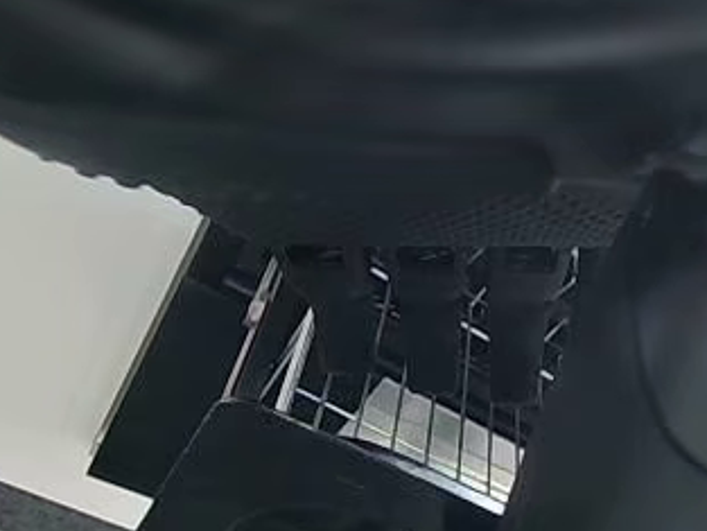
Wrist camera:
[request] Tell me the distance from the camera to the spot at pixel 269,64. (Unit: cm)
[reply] I'd estimate 5.7 cm.
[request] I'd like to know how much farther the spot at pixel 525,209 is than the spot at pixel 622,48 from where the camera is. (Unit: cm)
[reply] The spot at pixel 525,209 is farther by 2.5 cm.
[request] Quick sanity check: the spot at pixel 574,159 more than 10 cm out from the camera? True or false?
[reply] False
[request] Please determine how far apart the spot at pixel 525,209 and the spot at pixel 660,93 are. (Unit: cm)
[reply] Just about 2.4 cm.
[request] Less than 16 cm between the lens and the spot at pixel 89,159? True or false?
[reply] True
